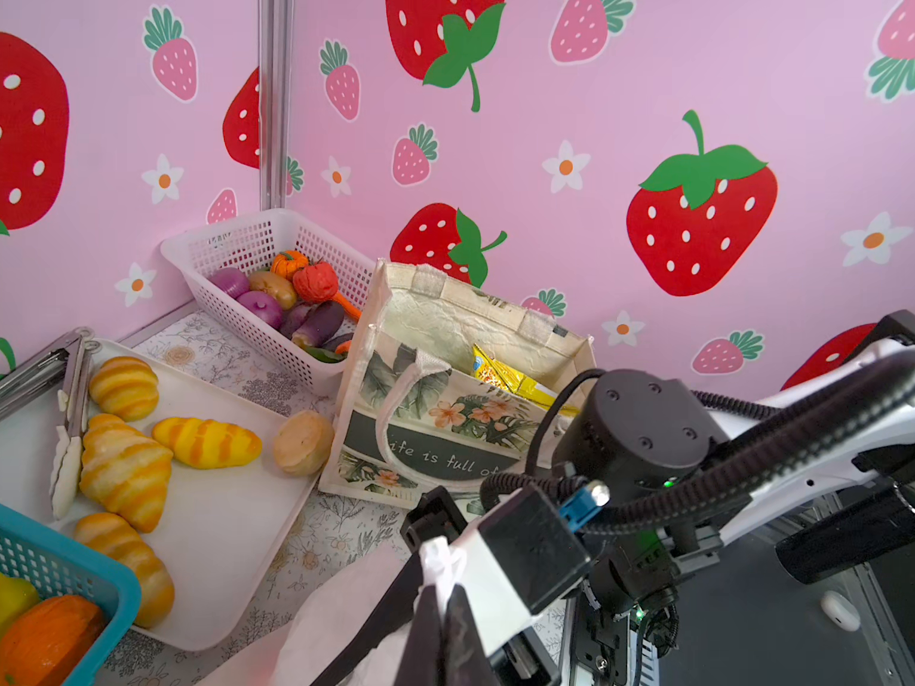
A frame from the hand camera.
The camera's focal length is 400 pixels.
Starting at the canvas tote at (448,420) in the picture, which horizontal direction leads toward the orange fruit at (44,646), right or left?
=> Left
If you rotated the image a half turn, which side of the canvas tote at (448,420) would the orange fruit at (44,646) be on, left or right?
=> Right
